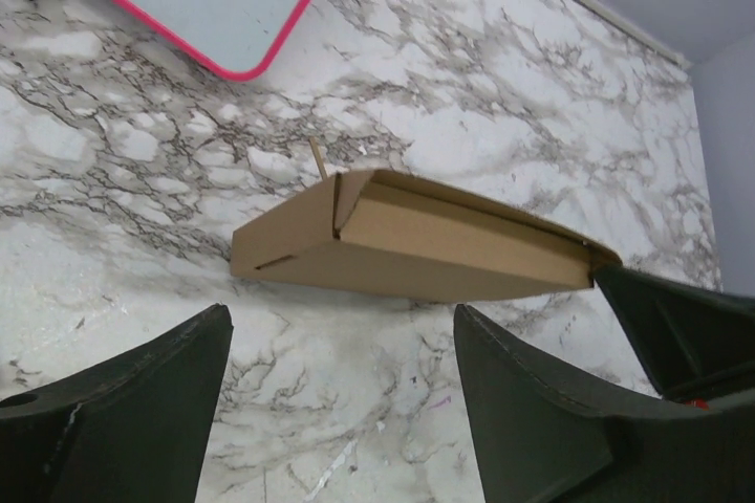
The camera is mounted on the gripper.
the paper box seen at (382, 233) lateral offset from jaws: right by 1.6 cm
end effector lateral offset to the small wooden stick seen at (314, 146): left by 2.9 cm
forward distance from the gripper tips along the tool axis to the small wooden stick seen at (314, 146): 21.5 cm
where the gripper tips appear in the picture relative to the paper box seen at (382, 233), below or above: below
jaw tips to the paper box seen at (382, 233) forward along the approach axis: 5.7 cm
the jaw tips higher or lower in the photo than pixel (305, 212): lower
